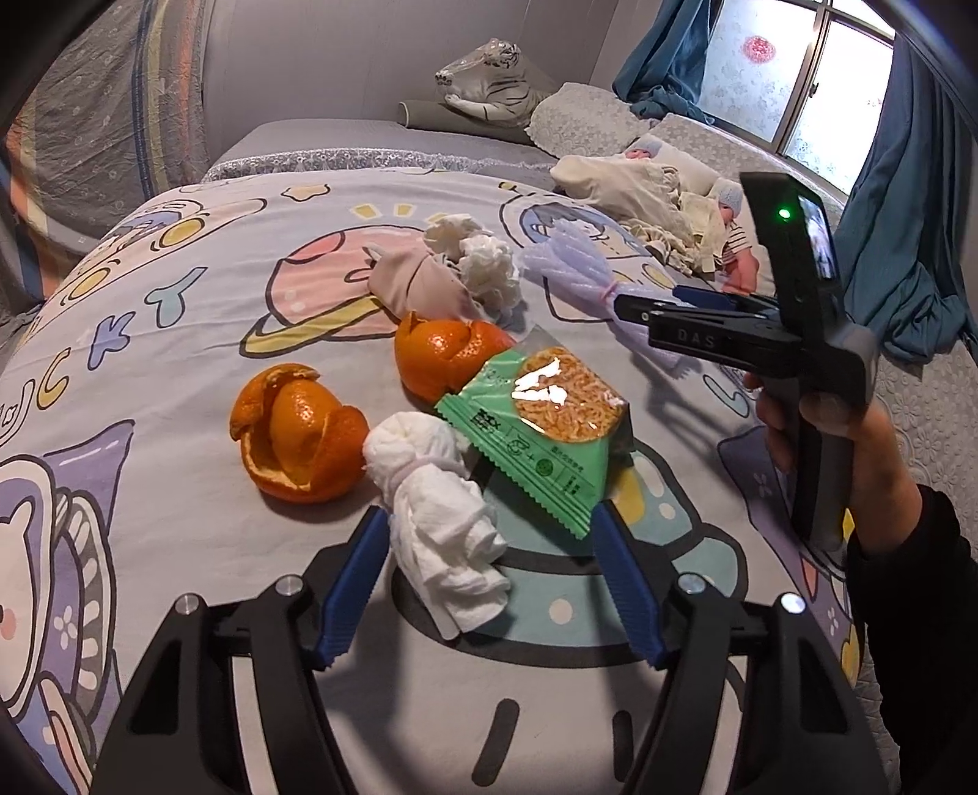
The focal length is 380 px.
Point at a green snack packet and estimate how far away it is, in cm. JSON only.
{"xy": [535, 410], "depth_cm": 14.9}
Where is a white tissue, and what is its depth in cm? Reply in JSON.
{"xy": [446, 542], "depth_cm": 10.1}
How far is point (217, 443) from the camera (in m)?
0.14
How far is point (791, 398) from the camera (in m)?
0.16
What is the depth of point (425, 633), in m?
0.11
